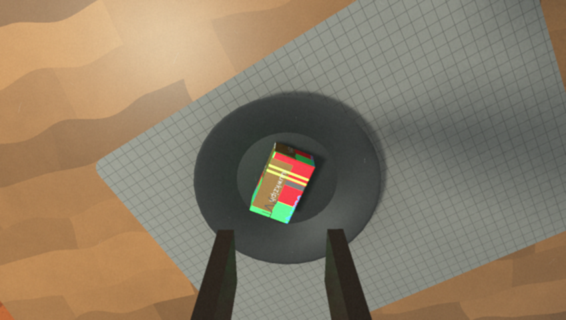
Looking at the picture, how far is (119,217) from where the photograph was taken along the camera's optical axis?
34.5 cm

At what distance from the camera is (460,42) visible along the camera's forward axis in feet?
0.913

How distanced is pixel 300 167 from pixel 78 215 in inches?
9.33

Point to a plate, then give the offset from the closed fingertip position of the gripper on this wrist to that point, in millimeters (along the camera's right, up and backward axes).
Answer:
[325,195], offset (42, -1, -208)

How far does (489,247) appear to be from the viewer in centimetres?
35.2

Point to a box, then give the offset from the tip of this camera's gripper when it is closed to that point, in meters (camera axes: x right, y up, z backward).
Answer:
[282, 183], offset (0.001, 0.014, -0.172)

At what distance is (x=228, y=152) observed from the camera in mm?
306

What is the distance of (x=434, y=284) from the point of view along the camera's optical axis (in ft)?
1.218

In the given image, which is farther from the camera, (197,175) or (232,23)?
(197,175)

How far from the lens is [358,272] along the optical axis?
36.6cm

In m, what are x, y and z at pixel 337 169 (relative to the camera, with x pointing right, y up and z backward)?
(0.051, -0.008, -0.317)

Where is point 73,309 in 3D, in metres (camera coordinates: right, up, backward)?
(-0.244, -0.173, -0.392)

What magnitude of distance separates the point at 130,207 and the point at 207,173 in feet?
0.324

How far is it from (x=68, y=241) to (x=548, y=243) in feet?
1.651

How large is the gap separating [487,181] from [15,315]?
21.36 inches

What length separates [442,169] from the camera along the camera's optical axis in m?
0.321

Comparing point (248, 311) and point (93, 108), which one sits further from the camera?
point (248, 311)

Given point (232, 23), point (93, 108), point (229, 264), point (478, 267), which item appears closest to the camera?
point (229, 264)

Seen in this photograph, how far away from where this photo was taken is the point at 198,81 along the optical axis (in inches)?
11.55
